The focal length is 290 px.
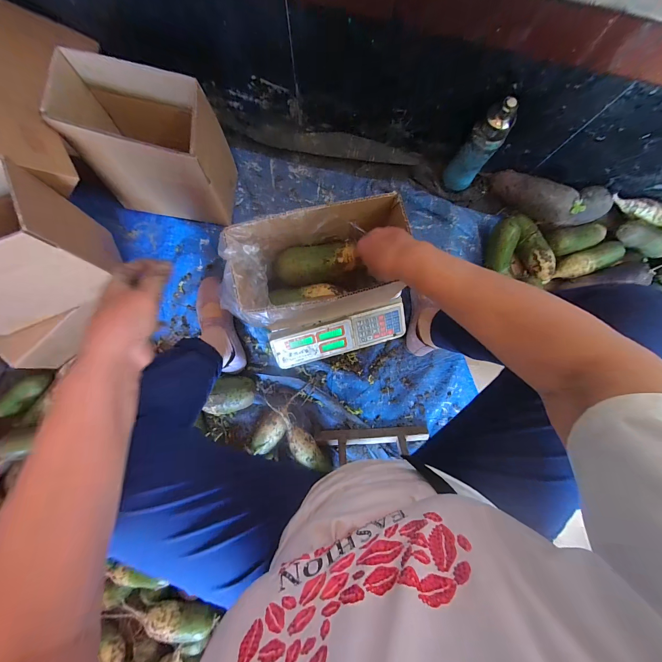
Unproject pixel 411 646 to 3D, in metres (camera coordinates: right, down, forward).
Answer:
(0.047, 0.182, 0.170)

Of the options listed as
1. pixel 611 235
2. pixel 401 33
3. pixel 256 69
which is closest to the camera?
pixel 401 33

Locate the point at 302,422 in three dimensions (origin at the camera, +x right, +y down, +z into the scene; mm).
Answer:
(-70, 220, 708)

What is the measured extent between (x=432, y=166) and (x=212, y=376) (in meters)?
0.68

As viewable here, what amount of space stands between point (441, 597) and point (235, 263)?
0.42m

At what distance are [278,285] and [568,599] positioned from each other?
1.638ft

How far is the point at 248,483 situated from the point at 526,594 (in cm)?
31.3

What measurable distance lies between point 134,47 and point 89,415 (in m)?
0.81

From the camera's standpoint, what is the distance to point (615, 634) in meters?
0.14

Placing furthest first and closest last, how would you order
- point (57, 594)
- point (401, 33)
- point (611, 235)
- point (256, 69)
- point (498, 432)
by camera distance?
1. point (611, 235)
2. point (256, 69)
3. point (401, 33)
4. point (498, 432)
5. point (57, 594)

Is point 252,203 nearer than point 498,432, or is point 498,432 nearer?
point 498,432

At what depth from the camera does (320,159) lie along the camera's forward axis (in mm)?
746

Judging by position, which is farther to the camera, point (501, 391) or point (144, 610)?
point (144, 610)

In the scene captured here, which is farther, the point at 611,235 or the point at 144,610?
the point at 611,235

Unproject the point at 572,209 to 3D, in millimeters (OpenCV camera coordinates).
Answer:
(518, -260, 628)

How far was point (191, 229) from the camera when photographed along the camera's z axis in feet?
2.39

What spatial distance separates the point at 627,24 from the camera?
37.7 centimetres

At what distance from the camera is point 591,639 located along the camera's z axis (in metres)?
0.14

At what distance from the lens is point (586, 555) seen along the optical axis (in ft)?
0.56

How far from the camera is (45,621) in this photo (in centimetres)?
18.7

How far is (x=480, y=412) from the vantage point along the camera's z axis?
15.98 inches

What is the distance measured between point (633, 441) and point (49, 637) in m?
0.38

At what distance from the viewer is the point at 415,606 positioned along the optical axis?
0.19m
